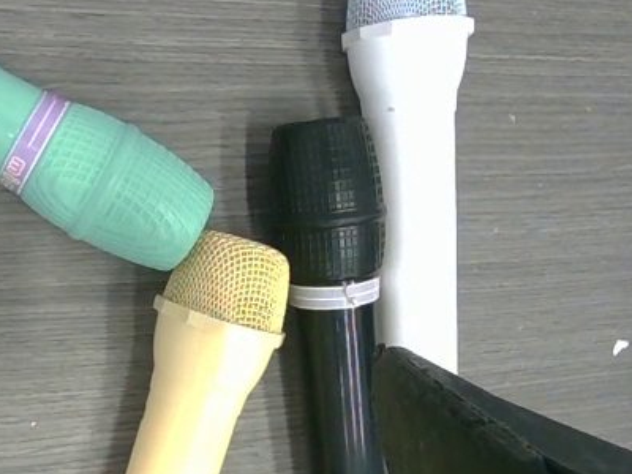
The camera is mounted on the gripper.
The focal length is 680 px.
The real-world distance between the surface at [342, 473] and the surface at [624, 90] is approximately 24 cm.
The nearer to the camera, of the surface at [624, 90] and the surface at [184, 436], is the surface at [184, 436].
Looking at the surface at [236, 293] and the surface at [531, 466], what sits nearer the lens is the surface at [531, 466].
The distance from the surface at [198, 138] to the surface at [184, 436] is 12 cm.
